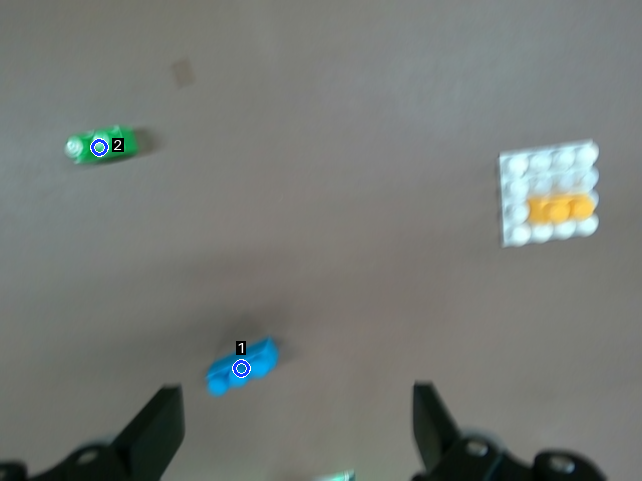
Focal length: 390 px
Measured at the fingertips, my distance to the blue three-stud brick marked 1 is 398 millimetres.
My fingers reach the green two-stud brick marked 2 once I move 259 millimetres left, 152 millimetres up and 311 millimetres forward.
